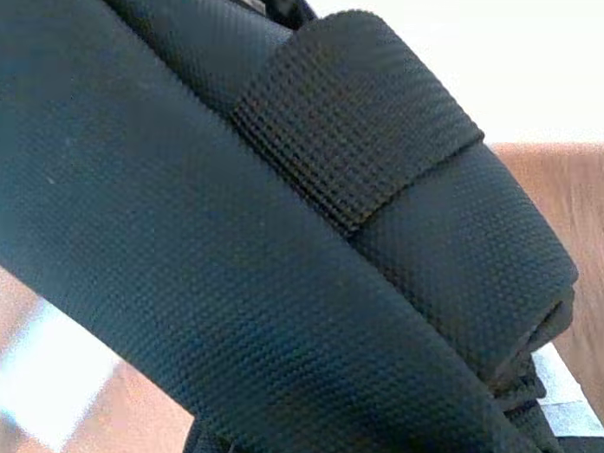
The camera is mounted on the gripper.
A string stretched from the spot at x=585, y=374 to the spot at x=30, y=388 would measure 76 centimetres.
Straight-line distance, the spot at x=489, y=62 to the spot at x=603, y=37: 16 centimetres.
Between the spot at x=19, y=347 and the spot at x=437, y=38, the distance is 67 centimetres.
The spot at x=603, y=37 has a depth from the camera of 73 centimetres.
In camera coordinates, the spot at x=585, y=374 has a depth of 78 centimetres.
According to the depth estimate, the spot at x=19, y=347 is 74 centimetres from the camera.
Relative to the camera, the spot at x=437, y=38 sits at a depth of 74 centimetres.
